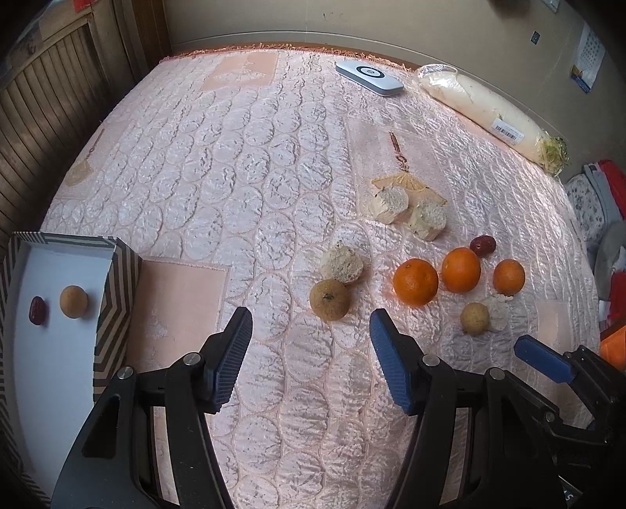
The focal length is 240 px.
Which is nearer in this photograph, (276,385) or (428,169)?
(276,385)

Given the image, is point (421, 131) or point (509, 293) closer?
point (509, 293)

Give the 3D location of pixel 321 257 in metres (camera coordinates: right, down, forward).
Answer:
(0.008, 0.001, 0.170)

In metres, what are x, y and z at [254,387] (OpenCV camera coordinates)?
(-0.034, 0.081, 0.131)

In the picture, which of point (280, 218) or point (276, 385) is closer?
point (276, 385)

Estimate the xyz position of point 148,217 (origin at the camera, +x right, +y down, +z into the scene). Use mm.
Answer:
(-136, -32, 169)

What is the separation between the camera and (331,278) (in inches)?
6.03

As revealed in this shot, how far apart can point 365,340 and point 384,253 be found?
0.066 m

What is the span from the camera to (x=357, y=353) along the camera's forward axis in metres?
0.146

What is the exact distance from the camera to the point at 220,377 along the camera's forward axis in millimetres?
73

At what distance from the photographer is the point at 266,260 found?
0.164m

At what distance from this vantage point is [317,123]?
23.0 cm

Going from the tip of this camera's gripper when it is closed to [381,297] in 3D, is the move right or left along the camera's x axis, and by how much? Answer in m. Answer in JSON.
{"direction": "right", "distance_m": 0.050}

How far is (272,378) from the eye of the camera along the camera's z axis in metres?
0.135

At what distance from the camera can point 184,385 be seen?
0.062 m

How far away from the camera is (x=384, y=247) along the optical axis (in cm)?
17.7

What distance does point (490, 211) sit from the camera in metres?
0.208

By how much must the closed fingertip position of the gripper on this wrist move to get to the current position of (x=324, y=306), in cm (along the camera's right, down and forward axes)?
(0.9, -0.6, 0.6)

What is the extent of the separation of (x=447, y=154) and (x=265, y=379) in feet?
0.965

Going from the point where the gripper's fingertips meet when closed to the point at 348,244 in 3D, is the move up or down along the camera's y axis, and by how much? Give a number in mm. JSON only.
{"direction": "up", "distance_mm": 43}

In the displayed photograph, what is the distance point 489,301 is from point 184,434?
0.689ft

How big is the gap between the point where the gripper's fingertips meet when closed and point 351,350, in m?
0.041

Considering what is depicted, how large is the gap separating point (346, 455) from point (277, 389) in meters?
0.066

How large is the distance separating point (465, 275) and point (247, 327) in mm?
146

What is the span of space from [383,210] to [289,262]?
80 mm

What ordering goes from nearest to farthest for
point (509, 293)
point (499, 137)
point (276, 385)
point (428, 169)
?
point (276, 385), point (509, 293), point (428, 169), point (499, 137)

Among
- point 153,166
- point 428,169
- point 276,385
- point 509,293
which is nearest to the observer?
point 276,385
